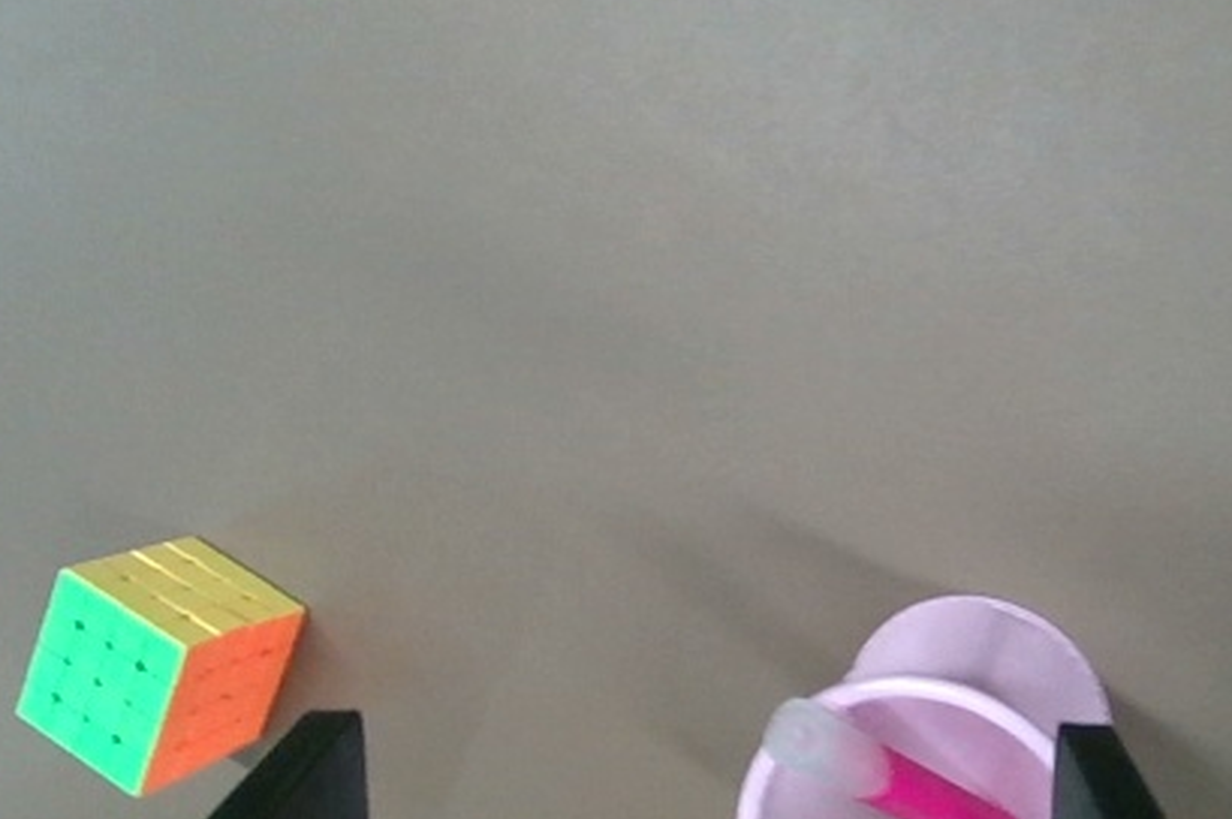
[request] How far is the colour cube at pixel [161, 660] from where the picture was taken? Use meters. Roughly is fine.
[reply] 0.39
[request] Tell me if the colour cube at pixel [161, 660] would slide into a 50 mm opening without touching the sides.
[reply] no
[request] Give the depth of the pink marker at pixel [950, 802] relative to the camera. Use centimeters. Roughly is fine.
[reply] 31
